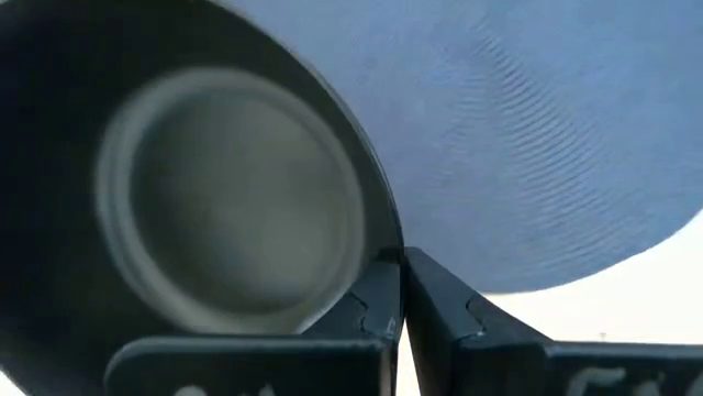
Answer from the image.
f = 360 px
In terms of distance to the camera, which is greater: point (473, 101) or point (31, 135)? point (473, 101)
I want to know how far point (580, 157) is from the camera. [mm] 251 mm
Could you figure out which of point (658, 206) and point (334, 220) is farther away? point (658, 206)
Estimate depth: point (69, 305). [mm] 148 mm
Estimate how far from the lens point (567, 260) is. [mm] 252 mm
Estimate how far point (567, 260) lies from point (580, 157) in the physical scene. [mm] 73 mm
